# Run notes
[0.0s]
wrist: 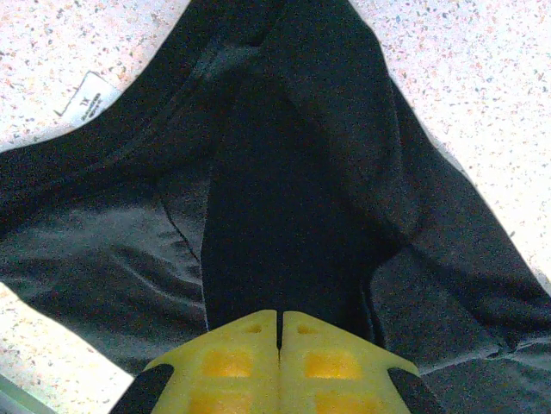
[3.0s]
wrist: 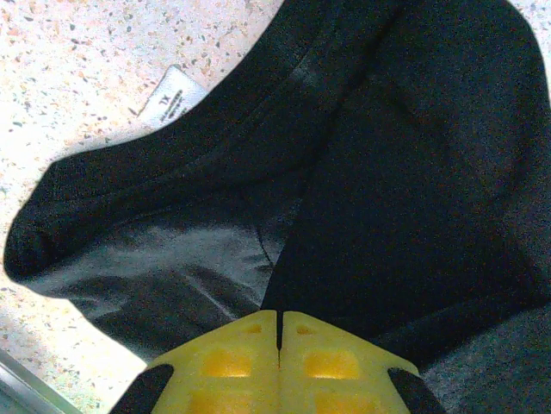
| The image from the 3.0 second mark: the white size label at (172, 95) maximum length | 0.03 m |
